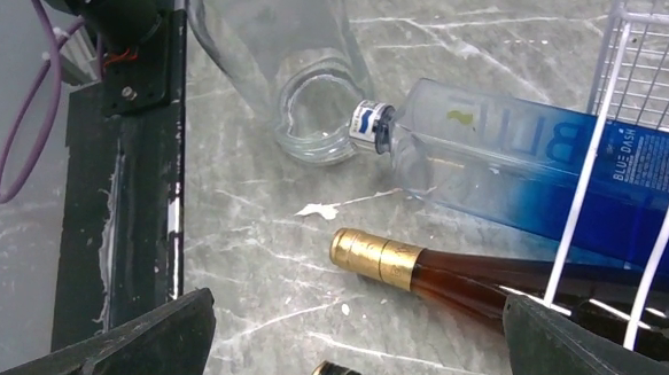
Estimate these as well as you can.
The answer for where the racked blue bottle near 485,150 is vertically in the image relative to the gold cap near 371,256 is up.
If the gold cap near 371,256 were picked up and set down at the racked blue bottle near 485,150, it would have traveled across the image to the right.
